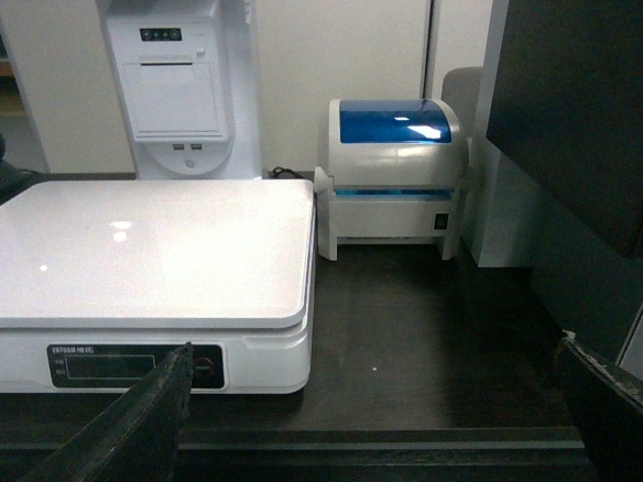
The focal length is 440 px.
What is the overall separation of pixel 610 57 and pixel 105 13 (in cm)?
53.3

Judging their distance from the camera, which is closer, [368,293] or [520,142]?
[520,142]

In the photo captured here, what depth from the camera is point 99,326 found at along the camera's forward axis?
12.68 inches

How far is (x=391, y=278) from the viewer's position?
1.734 feet

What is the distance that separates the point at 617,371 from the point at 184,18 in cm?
56.5

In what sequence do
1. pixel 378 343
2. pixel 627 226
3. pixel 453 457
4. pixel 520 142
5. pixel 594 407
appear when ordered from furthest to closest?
pixel 378 343
pixel 520 142
pixel 453 457
pixel 627 226
pixel 594 407

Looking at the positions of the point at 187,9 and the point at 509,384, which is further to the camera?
the point at 187,9

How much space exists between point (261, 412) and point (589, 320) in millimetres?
297

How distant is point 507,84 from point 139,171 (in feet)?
1.654

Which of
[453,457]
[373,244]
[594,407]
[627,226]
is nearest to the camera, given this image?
[594,407]

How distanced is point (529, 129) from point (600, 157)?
0.114 meters

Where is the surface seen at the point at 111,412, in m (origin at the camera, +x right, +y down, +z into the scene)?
(-0.037, 0.030, 0.077)

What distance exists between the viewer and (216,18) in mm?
533

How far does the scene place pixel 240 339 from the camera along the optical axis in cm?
32.7

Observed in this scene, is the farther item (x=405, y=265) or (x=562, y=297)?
(x=405, y=265)

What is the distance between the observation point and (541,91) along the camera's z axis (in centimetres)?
34.6

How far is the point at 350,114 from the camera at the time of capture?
20.94 inches

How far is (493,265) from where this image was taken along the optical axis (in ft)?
1.792

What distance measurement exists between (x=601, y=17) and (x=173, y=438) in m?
0.321

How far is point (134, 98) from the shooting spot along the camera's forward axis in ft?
1.841

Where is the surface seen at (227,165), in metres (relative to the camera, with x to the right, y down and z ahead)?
(-0.134, -0.108, 0.641)

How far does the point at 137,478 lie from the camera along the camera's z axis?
75mm

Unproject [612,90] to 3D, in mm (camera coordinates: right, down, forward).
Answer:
(167, -86, 254)
